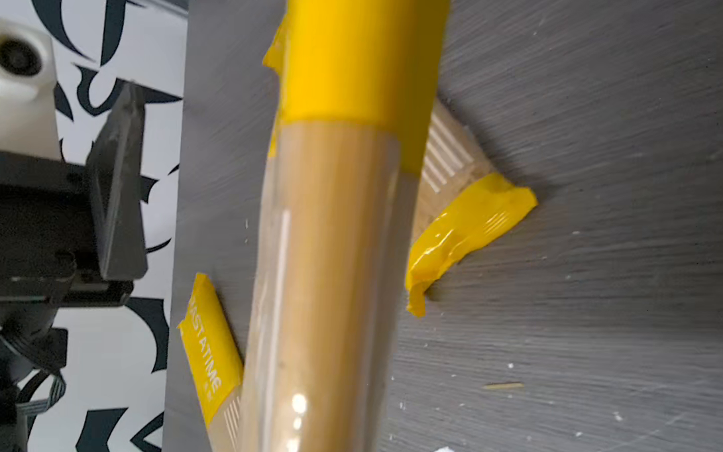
camera to pixel (175, 284) distance pls
Measure in mm. Roughly is fine.
639 mm from the camera.
How far away does pixel (490, 360) sit from the point where this was shot, in mm? Roughly is fine.
That's 243 mm.
How far back from the lens is pixel (189, 384), in mm? Roughly is fine.
It's 554 mm away.
Depth of pixel (509, 129) from the viewer, in mm? Roughly is fine.
Estimated at 257 mm.
Distance of pixel (20, 184) from camera < 100 mm? (yes/no)
No
Guess how far pixel (591, 150) is from the lens. Measure in mm. Roughly is fine.
It's roughly 223 mm from the lens.
Next, the distance between pixel (189, 384) and pixel (175, 284). Measure in mm. Roughly is fine.
That's roughly 151 mm.
